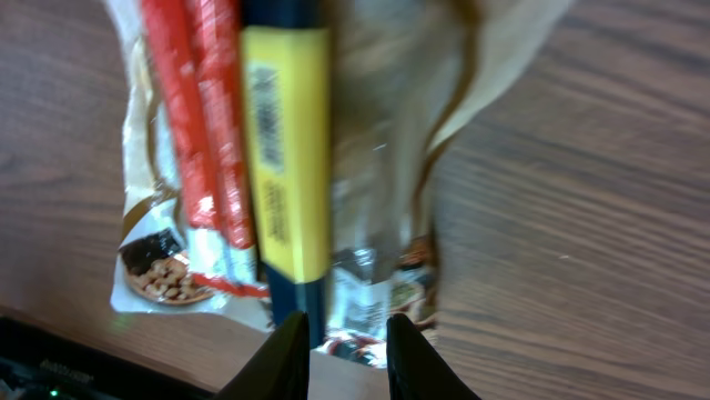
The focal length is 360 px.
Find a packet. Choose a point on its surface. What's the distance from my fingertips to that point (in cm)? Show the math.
Where the fingertips would meet: at (350, 330), depth ≈ 9.5 cm
Packet: at (286, 145), depth ≈ 9.0 cm
Forward = object depth - fingertip depth = 9.0 - 9.5 = -0.5 cm
Right of the fingertips ≈ -1.6 cm
Down from the fingertips ≈ -4.8 cm
Straight-line distance = √(forward² + right² + down²) = √((-0.5)² + (-1.6)² + (-4.8)²) = 5.1 cm
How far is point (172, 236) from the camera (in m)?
0.150
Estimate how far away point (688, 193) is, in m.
0.117
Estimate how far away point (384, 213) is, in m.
0.113
